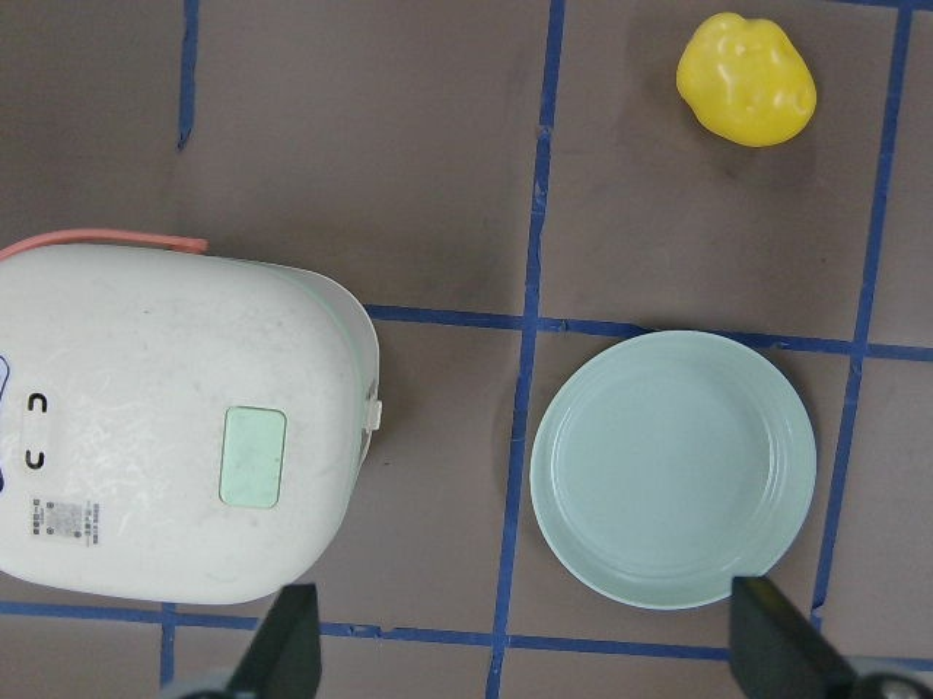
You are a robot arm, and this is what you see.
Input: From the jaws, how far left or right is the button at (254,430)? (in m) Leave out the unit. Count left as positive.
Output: 0.107
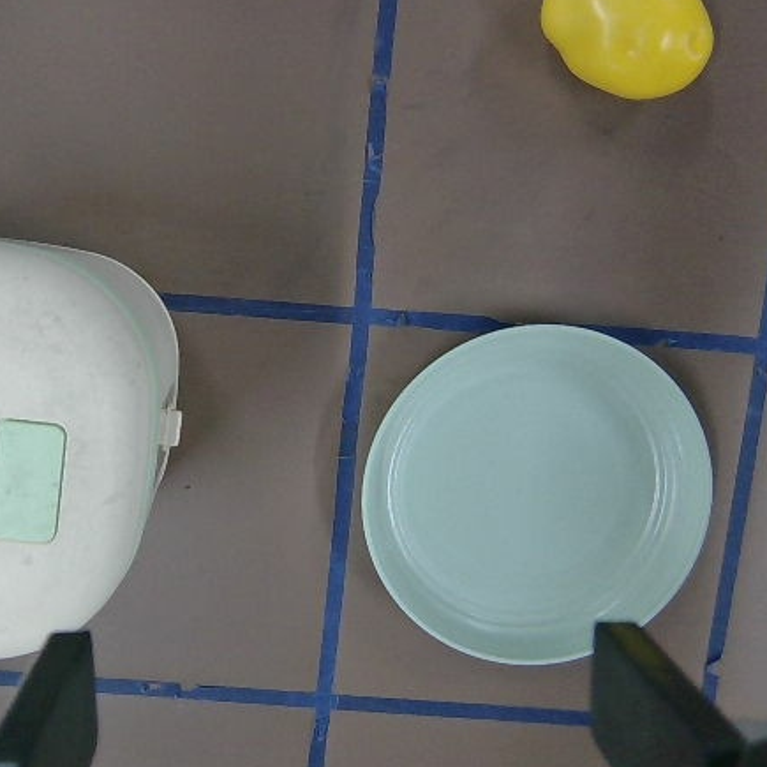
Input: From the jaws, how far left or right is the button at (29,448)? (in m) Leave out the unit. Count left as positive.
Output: 0.102
